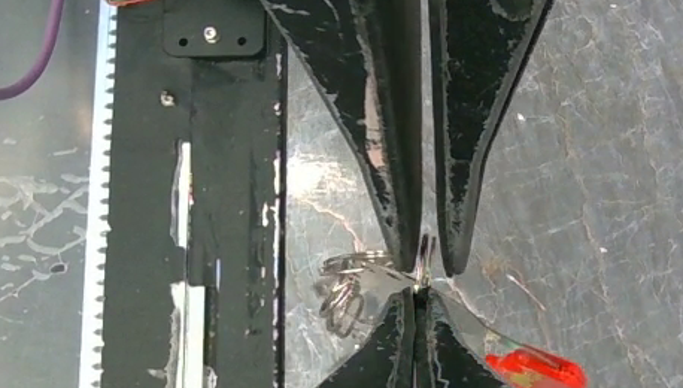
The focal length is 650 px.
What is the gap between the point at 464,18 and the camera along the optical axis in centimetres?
10.0

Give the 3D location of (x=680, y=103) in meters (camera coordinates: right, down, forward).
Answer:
(0.235, -0.063, 0.424)

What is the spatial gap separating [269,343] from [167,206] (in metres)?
0.113

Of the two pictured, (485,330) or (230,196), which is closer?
(485,330)

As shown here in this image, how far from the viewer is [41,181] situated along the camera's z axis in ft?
1.506

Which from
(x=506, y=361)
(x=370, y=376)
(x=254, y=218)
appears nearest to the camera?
(x=370, y=376)

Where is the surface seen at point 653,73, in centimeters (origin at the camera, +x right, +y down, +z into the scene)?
(21.8, -8.4, 43.0)

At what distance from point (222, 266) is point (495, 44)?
0.356 m

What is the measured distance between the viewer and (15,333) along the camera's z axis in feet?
1.445

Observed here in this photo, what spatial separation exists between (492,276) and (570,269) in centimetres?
5.2

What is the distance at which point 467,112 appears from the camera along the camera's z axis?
0.115 metres

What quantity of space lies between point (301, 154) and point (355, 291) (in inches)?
3.94

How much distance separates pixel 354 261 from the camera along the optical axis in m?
0.427

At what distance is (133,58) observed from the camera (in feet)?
1.532

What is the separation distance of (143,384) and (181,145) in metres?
0.158

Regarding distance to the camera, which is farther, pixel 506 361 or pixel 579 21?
pixel 579 21

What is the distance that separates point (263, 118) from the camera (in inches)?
17.85

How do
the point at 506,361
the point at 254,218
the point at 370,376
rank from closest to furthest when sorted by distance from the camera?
the point at 370,376, the point at 506,361, the point at 254,218

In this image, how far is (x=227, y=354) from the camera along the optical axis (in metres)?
0.425

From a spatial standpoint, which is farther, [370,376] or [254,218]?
[254,218]

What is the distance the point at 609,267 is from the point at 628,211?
4.1cm

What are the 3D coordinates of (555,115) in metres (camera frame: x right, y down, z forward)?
(0.148, -0.054, 0.432)

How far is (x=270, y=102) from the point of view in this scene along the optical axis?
0.455 metres
